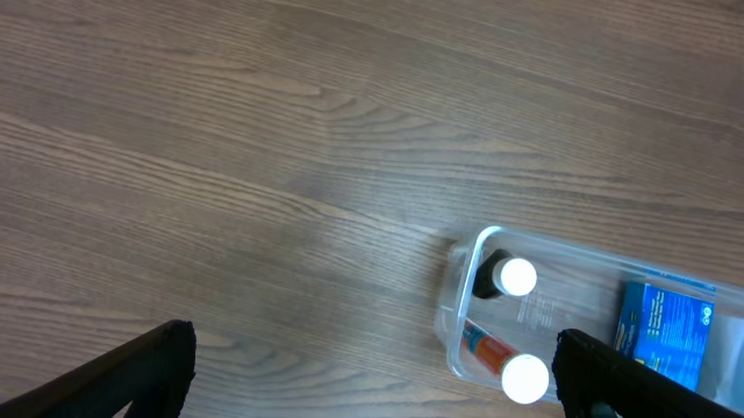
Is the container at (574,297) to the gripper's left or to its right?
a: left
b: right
b
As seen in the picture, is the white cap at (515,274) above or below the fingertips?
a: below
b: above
b
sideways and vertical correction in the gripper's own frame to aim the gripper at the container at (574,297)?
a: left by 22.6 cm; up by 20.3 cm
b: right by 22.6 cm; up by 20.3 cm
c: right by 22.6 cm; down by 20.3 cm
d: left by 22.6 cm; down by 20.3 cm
c
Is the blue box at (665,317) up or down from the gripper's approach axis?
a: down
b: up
a
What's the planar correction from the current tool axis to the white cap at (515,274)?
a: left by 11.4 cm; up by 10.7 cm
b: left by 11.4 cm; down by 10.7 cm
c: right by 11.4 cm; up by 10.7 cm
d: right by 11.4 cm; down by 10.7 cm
d
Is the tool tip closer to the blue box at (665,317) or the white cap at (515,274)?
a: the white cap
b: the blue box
a
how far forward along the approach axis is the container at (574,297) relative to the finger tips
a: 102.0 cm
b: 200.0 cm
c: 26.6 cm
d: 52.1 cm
c
